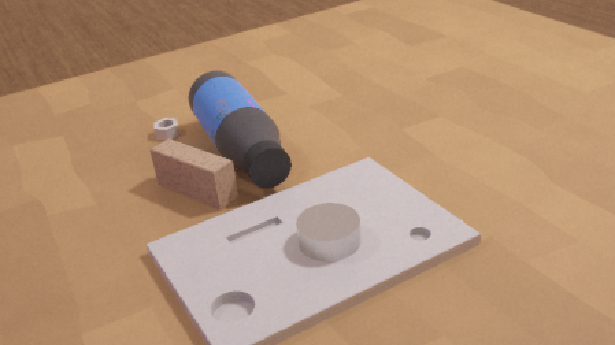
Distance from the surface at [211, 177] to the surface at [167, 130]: 117 millimetres
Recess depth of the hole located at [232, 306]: 7 millimetres
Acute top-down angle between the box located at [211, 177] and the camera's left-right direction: 37 deg
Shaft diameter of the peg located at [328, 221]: 37 millimetres
